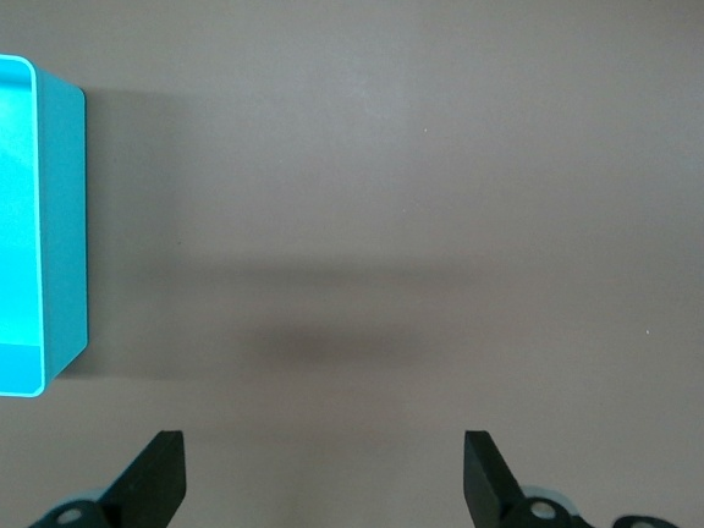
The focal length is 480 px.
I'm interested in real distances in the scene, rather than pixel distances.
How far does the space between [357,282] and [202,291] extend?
0.600 feet

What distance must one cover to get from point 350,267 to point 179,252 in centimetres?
19.9

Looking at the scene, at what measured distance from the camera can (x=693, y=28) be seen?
1.688 feet

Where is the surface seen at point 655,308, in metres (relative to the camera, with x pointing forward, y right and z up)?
(0.580, 0.376, -0.055)

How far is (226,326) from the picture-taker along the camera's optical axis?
0.57 metres

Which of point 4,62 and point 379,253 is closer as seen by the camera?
point 4,62

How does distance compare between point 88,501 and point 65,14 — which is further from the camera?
point 65,14

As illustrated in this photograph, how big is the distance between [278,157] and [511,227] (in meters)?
0.28

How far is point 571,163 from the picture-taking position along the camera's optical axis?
0.54 meters

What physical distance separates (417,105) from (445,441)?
41.6 centimetres

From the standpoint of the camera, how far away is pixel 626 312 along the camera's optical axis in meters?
0.58

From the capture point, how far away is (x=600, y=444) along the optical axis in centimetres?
61.7

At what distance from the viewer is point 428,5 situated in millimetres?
501

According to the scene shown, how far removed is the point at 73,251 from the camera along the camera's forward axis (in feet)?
1.67

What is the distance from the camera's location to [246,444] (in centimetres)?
60.0

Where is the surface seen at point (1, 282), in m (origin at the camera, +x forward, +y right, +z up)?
(0.548, -0.406, -0.022)

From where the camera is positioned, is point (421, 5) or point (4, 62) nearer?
point (4, 62)
